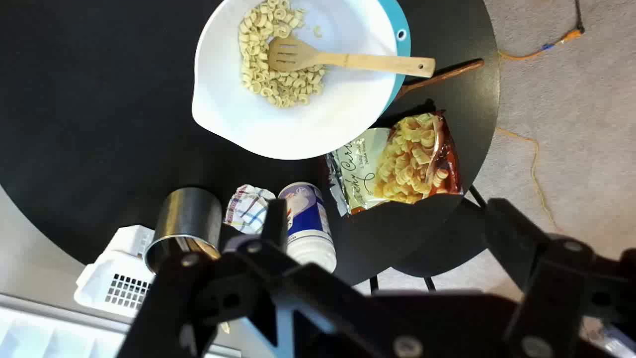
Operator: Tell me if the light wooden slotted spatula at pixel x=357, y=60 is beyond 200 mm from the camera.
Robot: Yes
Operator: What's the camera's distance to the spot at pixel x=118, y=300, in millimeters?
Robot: 871 mm
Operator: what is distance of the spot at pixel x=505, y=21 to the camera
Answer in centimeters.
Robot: 142.4 cm
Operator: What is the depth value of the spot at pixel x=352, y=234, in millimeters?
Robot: 975 mm
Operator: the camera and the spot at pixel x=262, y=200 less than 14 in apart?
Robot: No
